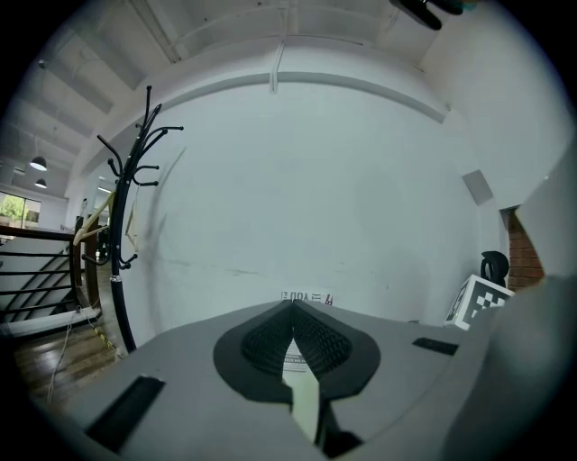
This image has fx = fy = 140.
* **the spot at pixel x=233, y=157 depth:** 52 centimeters
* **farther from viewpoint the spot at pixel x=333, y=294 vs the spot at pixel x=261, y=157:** the spot at pixel x=261, y=157
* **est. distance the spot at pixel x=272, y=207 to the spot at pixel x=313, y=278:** 29 centimeters
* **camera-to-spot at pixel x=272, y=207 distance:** 49 centimeters
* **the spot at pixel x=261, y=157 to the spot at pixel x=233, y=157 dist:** 13 centimeters
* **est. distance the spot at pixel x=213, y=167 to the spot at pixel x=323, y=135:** 51 centimeters
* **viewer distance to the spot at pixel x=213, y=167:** 52 centimeters
